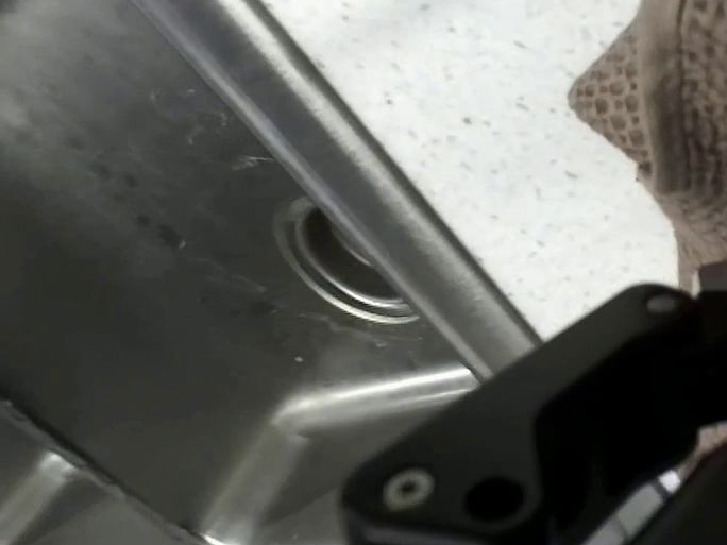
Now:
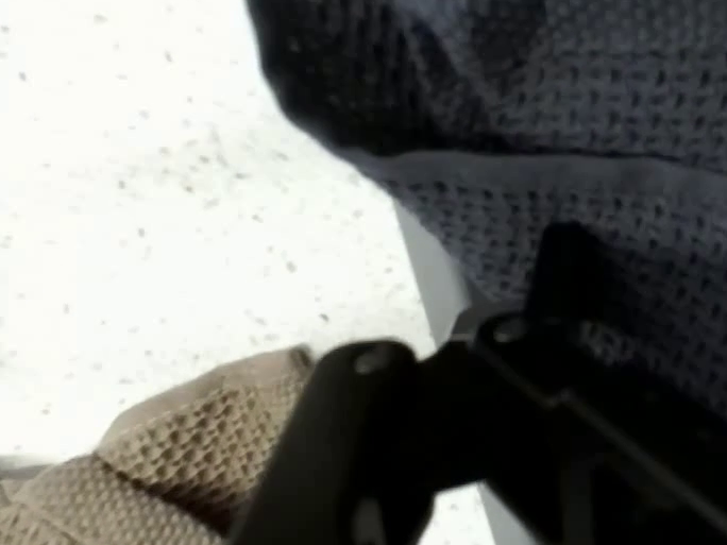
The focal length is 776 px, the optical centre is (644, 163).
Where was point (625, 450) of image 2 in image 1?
on the gripper
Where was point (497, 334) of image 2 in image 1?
on the gripper
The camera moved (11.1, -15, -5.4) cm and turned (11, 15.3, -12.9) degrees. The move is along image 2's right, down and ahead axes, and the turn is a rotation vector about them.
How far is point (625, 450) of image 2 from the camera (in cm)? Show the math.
Same point in image 1: it moves with the camera, so can't triangulate
Depth ~ 8.4 cm
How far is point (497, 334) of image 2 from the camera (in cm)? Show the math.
Same point in image 1: it moves with the camera, so can't triangulate
Depth ~ 11.0 cm
